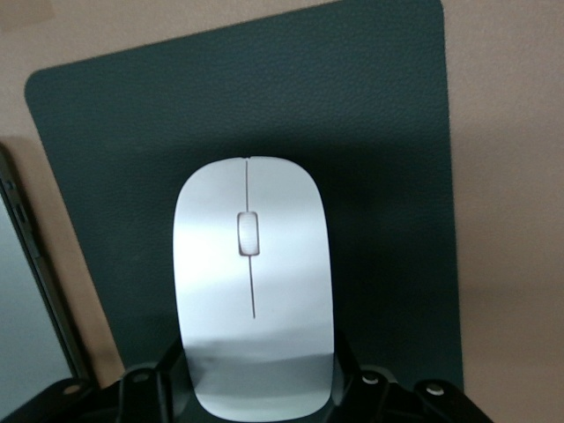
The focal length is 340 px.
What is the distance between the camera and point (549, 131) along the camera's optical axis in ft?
0.416

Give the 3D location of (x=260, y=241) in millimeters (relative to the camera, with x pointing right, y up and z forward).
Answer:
(-9, -9, 123)

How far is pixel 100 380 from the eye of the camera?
0.174 metres

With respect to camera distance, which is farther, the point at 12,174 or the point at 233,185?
the point at 12,174

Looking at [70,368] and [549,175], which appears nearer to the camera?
[549,175]

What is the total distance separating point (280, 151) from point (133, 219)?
71 mm

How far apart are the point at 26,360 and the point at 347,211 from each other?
0.167m

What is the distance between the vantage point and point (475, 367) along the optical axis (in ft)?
0.513

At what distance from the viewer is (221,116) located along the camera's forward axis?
0.437 feet

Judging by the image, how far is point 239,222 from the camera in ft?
0.403

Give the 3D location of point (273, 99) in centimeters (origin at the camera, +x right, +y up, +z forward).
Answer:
(-0.4, 4.4, 13.0)

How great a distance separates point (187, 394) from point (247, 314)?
0.042m

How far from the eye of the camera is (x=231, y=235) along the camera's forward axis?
123mm

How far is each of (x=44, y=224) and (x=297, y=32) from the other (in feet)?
0.445

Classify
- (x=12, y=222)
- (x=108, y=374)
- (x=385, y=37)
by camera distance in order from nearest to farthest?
(x=385, y=37)
(x=12, y=222)
(x=108, y=374)

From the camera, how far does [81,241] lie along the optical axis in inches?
6.01

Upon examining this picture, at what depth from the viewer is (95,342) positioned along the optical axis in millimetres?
167

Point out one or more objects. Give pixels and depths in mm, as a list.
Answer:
- white mouse (255, 292): 124 mm
